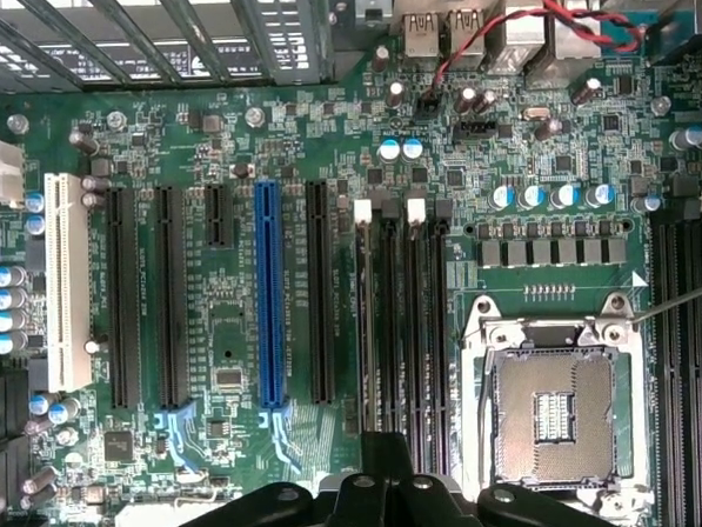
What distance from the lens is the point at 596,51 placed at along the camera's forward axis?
16.8 cm

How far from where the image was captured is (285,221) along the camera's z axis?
19.5cm

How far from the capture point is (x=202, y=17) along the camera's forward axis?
0.480ft

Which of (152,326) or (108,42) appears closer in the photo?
(108,42)

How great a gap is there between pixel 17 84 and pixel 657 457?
0.307m

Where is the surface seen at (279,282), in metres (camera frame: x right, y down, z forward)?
(-0.029, 0.008, 0.189)

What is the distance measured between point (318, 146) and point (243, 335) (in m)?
0.085

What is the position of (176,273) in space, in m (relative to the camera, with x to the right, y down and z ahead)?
(-0.072, 0.004, 0.190)

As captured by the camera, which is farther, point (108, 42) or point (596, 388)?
point (596, 388)

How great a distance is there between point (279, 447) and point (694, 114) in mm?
220

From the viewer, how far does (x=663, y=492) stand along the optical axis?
0.623 ft

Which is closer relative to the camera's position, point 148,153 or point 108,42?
point 108,42

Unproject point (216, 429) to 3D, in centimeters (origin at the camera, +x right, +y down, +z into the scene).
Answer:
(-5.6, 6.9, 19.0)

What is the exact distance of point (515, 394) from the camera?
0.627ft

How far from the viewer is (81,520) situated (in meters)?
0.190

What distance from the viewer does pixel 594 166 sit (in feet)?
0.642

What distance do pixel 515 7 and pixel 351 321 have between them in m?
0.133

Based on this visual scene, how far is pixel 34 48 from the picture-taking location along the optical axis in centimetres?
16.1

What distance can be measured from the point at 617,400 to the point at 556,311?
0.046 metres

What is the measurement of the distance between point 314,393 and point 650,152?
0.568 feet

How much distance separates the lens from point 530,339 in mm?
192
